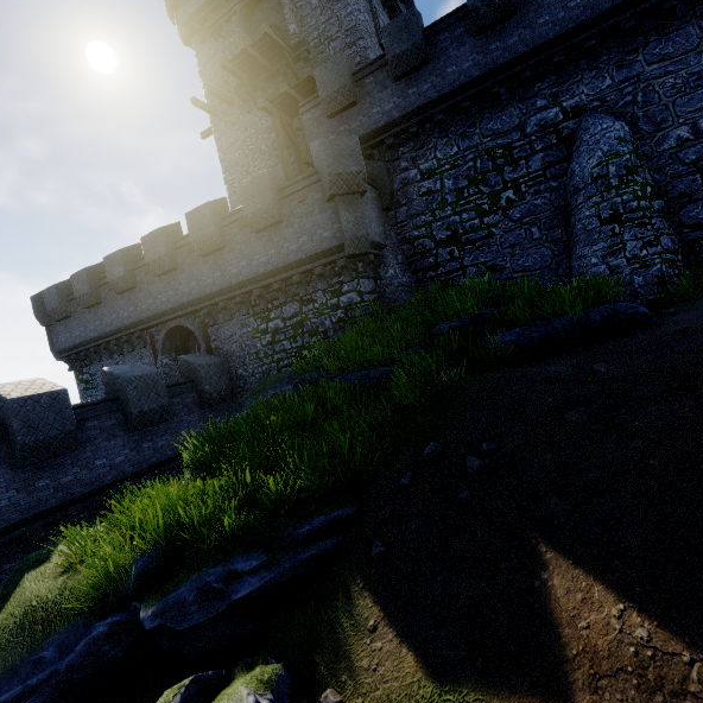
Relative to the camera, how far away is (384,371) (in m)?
9.81

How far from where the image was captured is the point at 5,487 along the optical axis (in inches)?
382

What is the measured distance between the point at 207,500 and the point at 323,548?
6.75 feet

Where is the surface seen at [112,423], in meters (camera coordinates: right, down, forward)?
(-7.64, 2.29, 12.21)

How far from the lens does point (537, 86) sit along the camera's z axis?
1270 cm

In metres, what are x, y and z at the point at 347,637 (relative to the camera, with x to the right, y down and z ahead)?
(-0.05, 3.52, 4.73)

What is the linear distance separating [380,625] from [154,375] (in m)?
11.4

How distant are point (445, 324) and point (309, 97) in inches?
498

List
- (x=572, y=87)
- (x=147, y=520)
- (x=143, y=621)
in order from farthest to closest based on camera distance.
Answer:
(x=572, y=87) > (x=147, y=520) > (x=143, y=621)

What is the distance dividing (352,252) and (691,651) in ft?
38.7

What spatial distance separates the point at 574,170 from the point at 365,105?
8.23 m

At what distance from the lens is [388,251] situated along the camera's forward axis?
14886 millimetres

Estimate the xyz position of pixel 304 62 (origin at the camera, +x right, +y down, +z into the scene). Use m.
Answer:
(-2.27, -14.02, 18.24)

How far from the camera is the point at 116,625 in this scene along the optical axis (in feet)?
18.0

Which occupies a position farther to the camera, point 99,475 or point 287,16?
point 287,16

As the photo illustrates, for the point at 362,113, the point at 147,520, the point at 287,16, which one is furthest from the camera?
the point at 287,16

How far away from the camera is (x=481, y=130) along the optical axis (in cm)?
1365

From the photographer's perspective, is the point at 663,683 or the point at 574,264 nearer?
the point at 663,683

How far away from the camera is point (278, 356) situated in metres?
15.6

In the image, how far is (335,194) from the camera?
1265 cm

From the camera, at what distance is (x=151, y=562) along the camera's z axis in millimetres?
5965

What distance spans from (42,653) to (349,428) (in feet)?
18.2

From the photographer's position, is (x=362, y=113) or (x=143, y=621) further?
(x=362, y=113)
